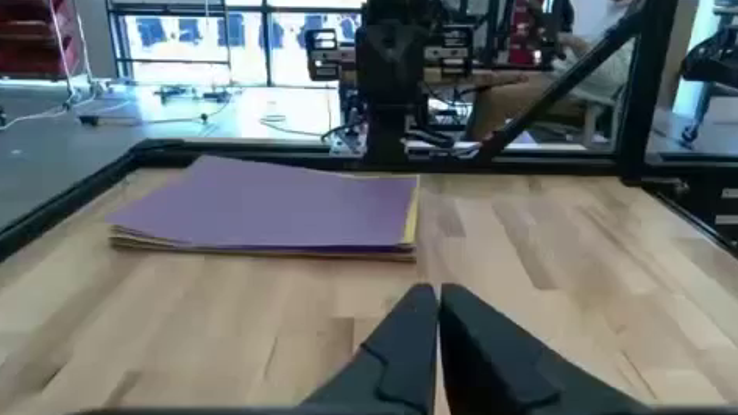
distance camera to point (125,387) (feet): 1
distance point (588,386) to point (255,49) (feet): 14
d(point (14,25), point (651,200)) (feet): 15
